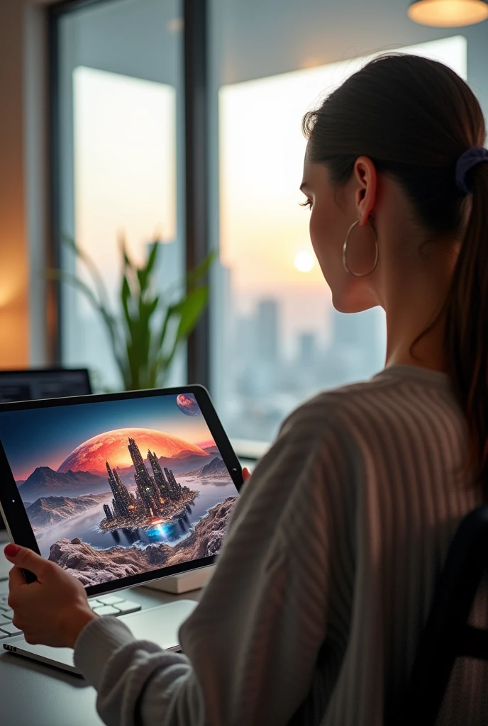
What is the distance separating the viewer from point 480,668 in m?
0.80

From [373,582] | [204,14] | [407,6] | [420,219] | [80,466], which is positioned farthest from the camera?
[204,14]

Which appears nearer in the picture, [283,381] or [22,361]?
[283,381]

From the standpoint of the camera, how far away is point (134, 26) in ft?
13.5

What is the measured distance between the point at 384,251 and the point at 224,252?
288cm

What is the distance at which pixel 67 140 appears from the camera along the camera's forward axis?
4.60m

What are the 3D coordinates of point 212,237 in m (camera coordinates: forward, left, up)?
(3.80, 0.15, 0.60)

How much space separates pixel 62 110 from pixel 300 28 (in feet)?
5.93

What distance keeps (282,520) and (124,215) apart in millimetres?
3636

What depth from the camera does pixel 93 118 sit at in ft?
14.4

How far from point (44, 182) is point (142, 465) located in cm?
377

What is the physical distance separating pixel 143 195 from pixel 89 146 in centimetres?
61

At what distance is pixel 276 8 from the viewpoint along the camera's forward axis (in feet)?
11.3

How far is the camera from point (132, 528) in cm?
112

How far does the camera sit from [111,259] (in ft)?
14.1

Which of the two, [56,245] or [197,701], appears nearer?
[197,701]

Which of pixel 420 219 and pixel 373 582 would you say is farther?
pixel 420 219

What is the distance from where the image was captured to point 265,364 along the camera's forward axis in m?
3.51

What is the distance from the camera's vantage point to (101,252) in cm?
436

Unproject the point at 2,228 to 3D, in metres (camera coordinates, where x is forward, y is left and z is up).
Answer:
(4.61, 1.40, 0.78)

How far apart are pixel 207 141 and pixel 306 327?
1.10 m

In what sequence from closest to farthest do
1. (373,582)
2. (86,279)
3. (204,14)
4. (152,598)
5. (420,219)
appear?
(373,582) → (420,219) → (152,598) → (204,14) → (86,279)

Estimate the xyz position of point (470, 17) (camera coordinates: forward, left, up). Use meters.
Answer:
(2.67, -0.76, 1.16)
